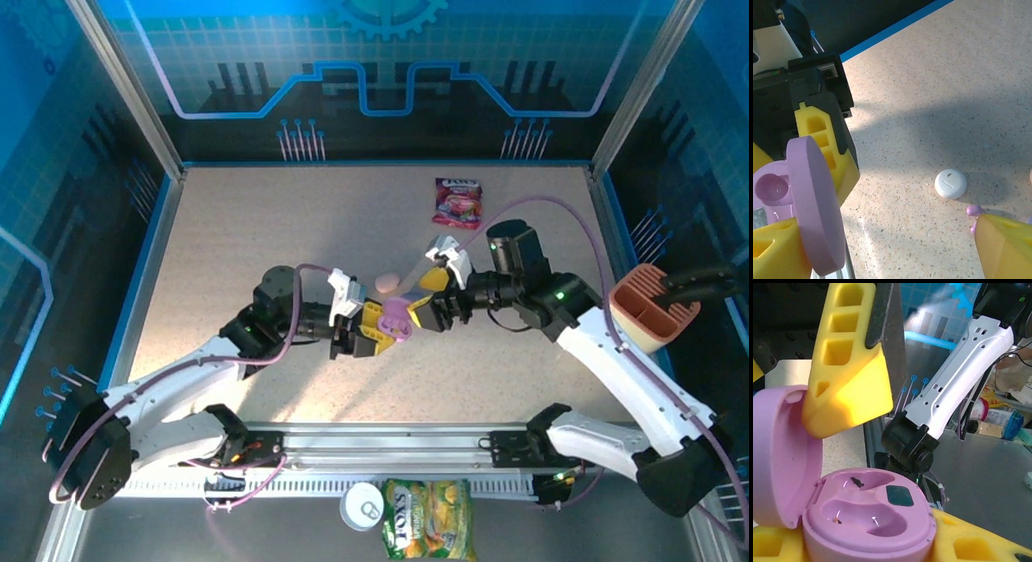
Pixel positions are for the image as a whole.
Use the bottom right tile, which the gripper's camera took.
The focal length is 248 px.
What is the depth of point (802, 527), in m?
0.07
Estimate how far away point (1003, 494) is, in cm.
55.7
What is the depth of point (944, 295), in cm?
59.1
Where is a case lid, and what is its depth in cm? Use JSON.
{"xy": [780, 457], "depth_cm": 6.4}
